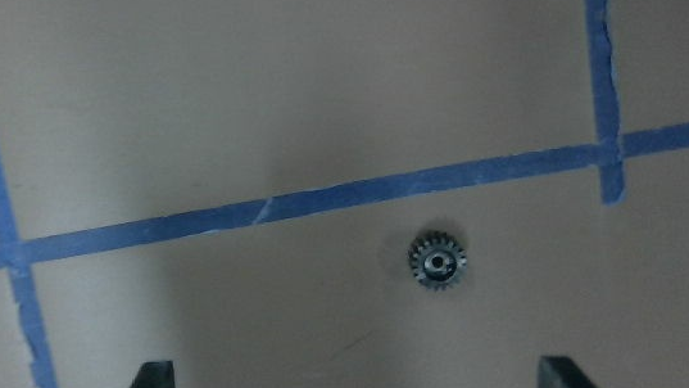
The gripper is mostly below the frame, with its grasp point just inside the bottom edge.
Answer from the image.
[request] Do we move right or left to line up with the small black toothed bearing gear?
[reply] right
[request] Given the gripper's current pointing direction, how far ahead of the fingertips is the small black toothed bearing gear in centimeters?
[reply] 8.3 centimetres
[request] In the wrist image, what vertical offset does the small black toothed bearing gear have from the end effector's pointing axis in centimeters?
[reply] up by 0.6 centimetres
